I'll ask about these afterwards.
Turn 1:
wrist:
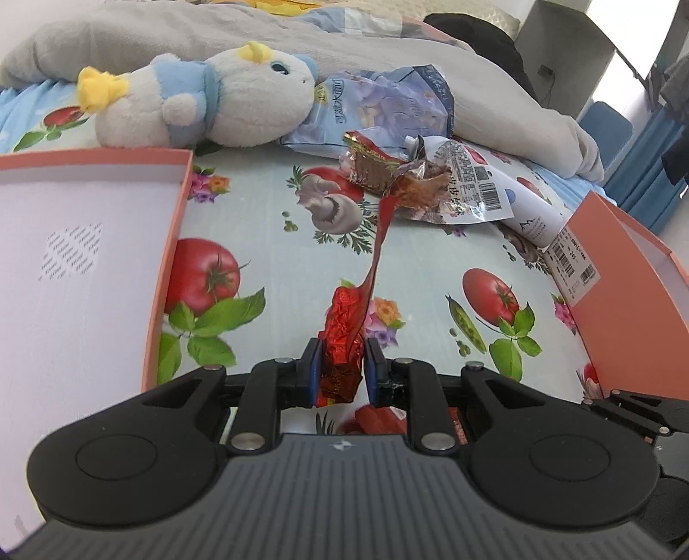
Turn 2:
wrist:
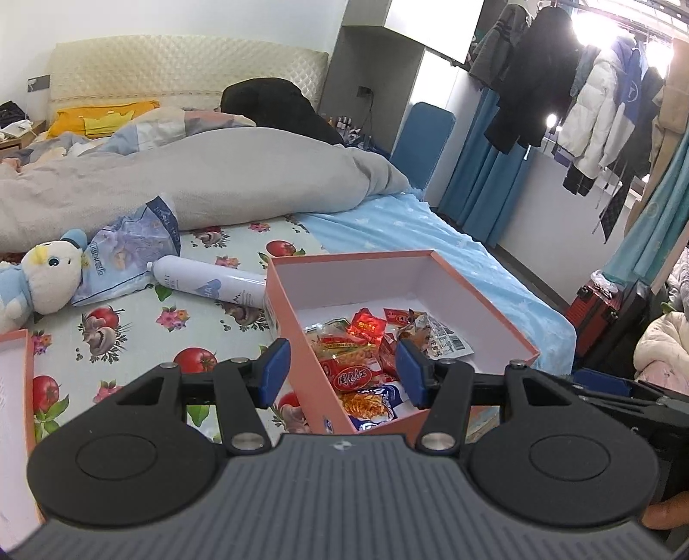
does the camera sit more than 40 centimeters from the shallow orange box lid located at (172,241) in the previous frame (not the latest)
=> No
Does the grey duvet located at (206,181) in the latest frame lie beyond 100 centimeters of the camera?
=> No
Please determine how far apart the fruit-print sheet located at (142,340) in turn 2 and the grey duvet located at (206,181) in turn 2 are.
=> 44.7 centimeters
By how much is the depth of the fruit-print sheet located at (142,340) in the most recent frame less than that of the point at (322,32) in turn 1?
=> 14.1 centimeters
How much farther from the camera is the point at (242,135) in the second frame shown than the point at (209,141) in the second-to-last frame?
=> 61.4 centimeters
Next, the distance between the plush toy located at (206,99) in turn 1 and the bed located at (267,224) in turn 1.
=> 12.9 centimeters
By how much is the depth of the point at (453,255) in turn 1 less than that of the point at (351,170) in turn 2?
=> 68.0 centimeters
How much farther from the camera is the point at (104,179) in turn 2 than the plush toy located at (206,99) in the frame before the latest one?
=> 39.0 centimeters
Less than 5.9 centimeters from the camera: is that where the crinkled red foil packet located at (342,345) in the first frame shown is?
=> No
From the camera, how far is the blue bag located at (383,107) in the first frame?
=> 36.4 centimeters
